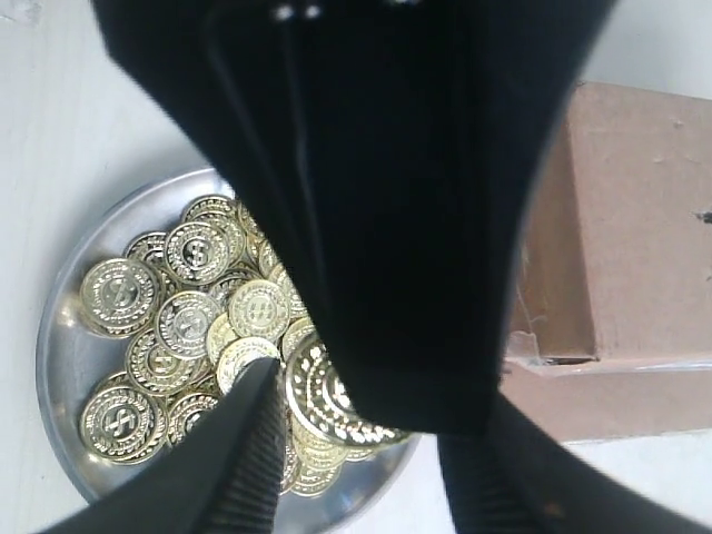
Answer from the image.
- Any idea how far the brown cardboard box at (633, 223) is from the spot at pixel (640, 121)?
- My estimate is 2.1 in.
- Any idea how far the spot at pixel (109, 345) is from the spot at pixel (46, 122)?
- My estimate is 4.7 in.
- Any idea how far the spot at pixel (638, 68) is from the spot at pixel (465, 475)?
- My estimate is 16.7 in.
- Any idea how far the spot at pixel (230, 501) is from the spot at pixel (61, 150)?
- My estimate is 10.4 in.
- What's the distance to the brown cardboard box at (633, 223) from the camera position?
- 10.4 in.
